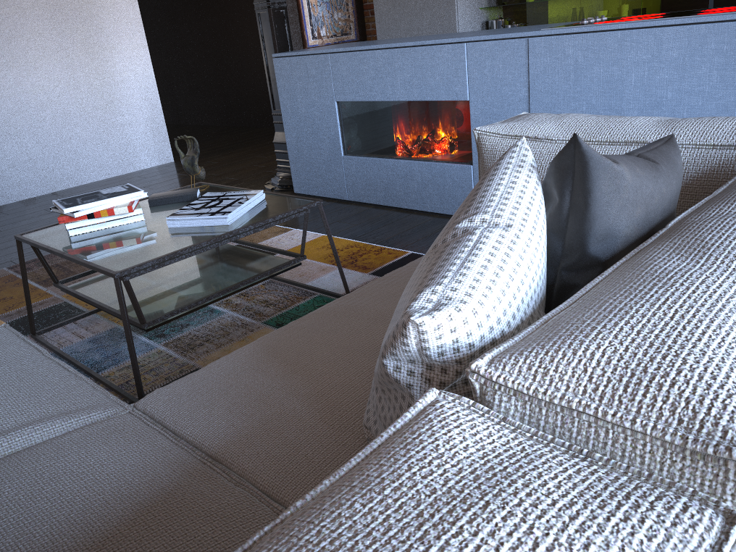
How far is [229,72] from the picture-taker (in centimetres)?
721

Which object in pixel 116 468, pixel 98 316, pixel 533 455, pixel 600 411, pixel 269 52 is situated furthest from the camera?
pixel 269 52

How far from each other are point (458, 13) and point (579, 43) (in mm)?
3256

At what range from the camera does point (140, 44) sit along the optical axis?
5.31 m

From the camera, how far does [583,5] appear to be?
16.4ft

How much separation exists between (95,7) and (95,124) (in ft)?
2.90

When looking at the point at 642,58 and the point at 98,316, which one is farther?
the point at 98,316

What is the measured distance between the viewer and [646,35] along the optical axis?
230 centimetres

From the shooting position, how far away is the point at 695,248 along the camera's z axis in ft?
2.55

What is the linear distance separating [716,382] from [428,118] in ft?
9.04

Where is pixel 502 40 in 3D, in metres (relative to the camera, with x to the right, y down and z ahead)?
(0.56, -0.99, 2.70)

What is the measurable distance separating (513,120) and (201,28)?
21.0ft

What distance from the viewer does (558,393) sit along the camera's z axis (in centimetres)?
54

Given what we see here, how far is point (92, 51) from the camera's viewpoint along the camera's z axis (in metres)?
5.05

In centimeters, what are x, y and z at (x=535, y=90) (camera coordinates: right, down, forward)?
(70, -77, 267)

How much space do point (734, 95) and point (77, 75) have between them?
15.1 feet

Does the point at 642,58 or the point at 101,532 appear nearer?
the point at 101,532

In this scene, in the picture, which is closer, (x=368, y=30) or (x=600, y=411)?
(x=600, y=411)

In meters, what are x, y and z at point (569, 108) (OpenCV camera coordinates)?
(0.81, -0.68, 2.59)

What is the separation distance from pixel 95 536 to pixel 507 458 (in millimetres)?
576

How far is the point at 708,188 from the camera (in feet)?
4.44

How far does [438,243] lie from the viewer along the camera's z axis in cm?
82

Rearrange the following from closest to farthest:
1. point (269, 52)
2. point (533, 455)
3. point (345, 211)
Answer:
point (533, 455), point (345, 211), point (269, 52)
